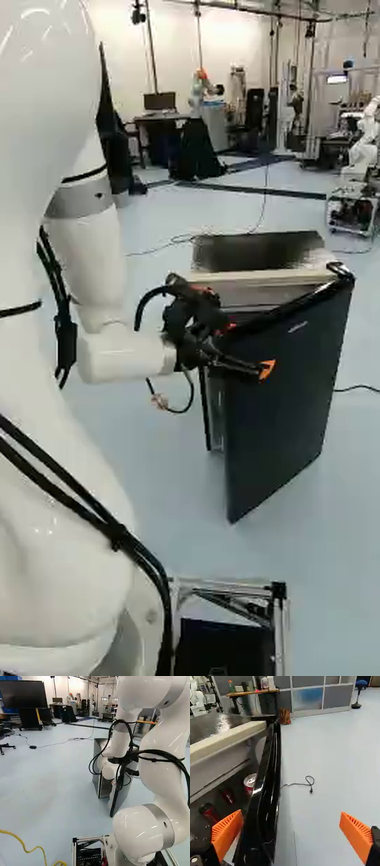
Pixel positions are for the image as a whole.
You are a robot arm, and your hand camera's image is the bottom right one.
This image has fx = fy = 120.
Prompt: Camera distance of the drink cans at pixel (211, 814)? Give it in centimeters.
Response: 56 cm

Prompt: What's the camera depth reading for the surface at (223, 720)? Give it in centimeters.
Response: 51 cm

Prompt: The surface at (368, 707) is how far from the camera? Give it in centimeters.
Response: 396 cm

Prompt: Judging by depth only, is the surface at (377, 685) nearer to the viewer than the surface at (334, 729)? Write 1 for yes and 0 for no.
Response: 0

